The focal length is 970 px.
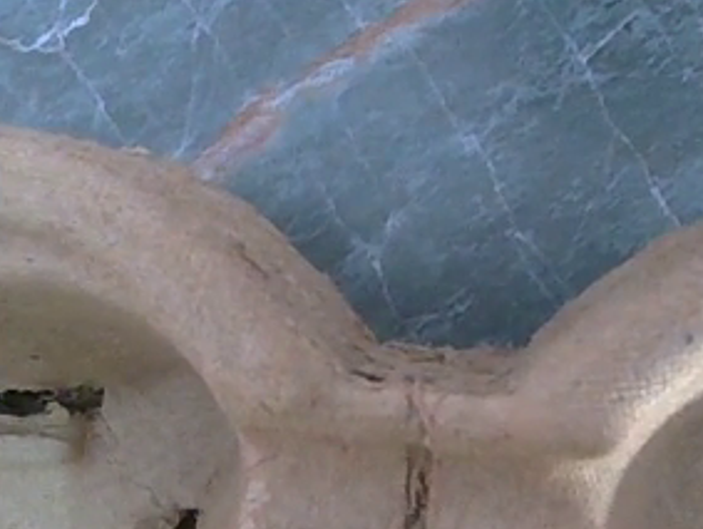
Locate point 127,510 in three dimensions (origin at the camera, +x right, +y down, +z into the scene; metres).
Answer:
(-0.027, 0.030, 0.118)

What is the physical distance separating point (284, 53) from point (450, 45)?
0.94 inches

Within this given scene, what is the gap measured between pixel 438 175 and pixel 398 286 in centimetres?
1.7

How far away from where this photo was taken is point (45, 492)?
4.74 inches

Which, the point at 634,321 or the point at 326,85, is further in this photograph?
the point at 326,85

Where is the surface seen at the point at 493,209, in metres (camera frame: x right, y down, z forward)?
(0.020, -0.008, 0.137)

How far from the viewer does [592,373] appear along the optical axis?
0.072 m

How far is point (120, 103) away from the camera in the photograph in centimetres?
14.7

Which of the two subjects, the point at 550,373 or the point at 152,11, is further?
the point at 152,11

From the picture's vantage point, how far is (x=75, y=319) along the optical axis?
0.088 metres

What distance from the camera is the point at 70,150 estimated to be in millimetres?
79

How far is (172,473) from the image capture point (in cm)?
11.6

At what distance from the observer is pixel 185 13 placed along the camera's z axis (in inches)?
5.72

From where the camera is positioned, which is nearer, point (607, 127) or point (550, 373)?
point (550, 373)

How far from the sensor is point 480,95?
13.8 cm

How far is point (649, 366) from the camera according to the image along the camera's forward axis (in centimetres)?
7.1

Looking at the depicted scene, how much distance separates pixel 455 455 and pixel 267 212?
75 millimetres

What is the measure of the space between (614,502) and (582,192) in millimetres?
68

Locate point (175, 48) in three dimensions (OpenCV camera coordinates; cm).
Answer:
(-2.5, -3.1, 14.6)

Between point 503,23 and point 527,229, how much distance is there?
0.094ft

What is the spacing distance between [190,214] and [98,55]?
7.9 centimetres
